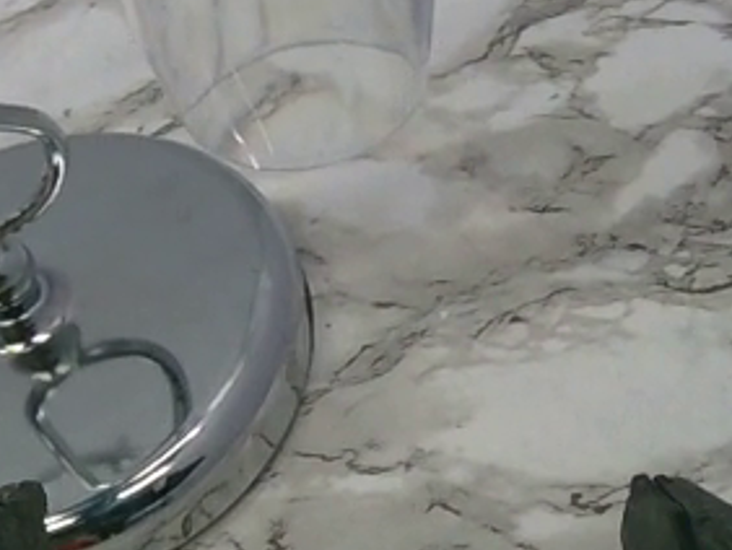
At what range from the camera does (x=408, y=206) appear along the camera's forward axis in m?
0.302

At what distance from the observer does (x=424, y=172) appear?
1.017ft

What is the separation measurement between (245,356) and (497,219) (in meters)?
0.088

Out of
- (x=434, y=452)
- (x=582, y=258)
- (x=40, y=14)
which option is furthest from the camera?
(x=40, y=14)

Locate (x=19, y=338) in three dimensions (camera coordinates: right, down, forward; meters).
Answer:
(-0.087, 0.016, 0.257)

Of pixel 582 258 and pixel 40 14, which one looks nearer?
pixel 582 258

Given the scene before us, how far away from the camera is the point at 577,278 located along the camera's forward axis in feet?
0.905

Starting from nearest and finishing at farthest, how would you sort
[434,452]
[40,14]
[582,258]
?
[434,452], [582,258], [40,14]

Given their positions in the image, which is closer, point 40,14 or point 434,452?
point 434,452

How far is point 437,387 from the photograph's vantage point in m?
0.260

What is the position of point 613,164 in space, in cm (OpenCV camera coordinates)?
(7.3, -3.2, 30.1)

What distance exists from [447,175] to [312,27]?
0.106 metres

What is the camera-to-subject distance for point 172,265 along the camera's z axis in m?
0.270

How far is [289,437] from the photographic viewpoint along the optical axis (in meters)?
0.255

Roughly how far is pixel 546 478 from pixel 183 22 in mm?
130

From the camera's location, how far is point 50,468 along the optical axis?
236 mm

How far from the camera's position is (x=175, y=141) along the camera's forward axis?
11.98 inches

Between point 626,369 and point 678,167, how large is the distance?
73 millimetres

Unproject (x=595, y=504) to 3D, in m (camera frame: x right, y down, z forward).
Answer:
(0.053, 0.053, 0.232)

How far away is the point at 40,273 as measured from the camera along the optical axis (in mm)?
268

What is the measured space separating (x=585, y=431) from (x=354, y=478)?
57 millimetres

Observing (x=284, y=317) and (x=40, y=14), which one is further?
(x=40, y=14)

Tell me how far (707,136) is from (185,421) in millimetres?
174
